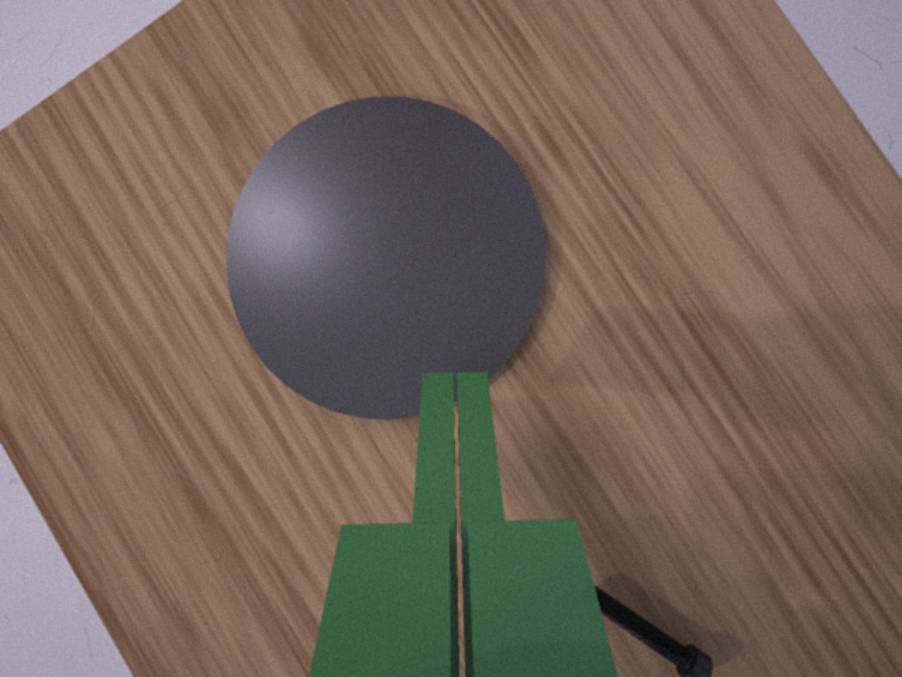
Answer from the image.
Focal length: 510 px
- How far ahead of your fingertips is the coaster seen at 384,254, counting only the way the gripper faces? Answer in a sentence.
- Only counting the approach direction, the coaster seen at 384,254 is forward of the fingertip plane by 4.5cm.
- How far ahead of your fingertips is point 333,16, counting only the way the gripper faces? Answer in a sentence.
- Only counting the approach direction, point 333,16 is forward of the fingertip plane by 9.1cm.
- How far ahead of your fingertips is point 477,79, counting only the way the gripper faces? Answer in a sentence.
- Only counting the approach direction, point 477,79 is forward of the fingertip plane by 7.5cm.
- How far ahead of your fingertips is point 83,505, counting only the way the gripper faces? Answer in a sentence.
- Only counting the approach direction, point 83,505 is forward of the fingertip plane by 1.4cm.
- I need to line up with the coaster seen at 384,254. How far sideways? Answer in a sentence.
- Taken left-right from the claw, the coaster seen at 384,254 is located 2.1cm to the left.
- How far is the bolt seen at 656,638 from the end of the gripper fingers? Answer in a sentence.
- The separation between the fingertips and the bolt seen at 656,638 measures 9.1cm.
